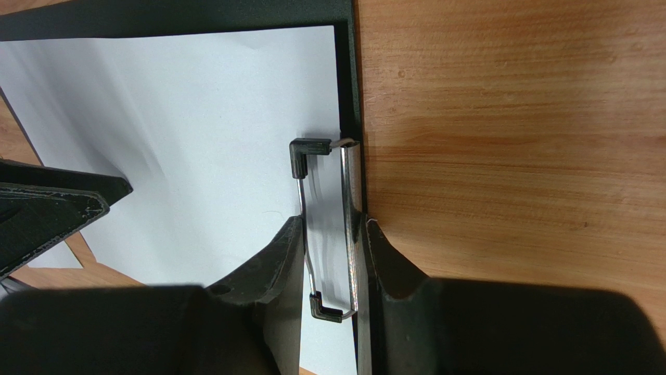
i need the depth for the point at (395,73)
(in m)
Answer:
Approx. 0.116 m
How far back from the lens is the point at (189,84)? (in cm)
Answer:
Approx. 16.4 cm
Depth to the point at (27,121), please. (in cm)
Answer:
Approx. 27.4 cm
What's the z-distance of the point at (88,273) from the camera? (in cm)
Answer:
Approx. 38.8 cm
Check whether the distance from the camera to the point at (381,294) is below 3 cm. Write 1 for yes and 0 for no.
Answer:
0
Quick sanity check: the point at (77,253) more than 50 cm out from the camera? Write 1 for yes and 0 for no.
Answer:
0
